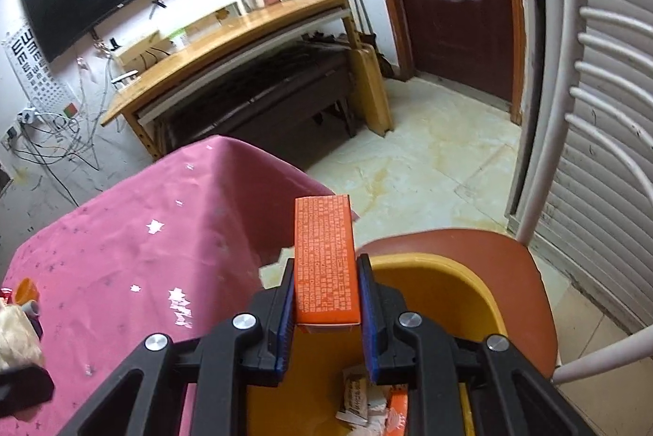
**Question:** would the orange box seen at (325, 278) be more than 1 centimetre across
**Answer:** yes

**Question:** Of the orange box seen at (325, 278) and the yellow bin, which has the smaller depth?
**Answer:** the orange box

